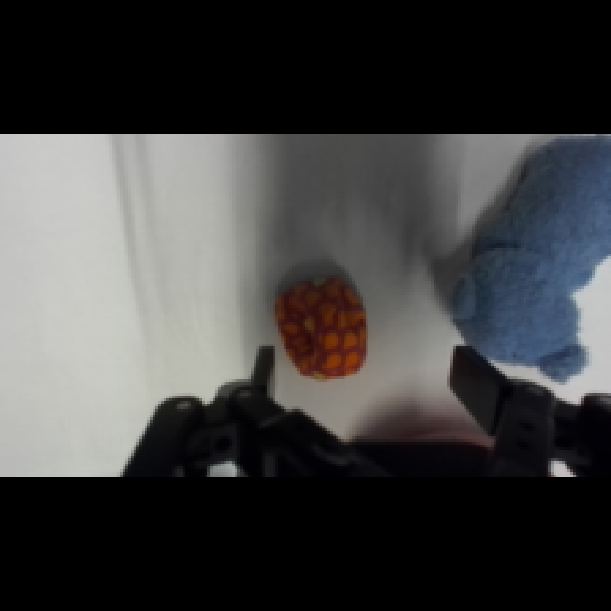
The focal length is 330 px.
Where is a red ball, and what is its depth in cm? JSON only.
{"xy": [325, 328], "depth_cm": 20.6}
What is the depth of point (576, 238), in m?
0.20
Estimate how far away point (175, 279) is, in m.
0.25
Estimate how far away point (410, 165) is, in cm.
23.2
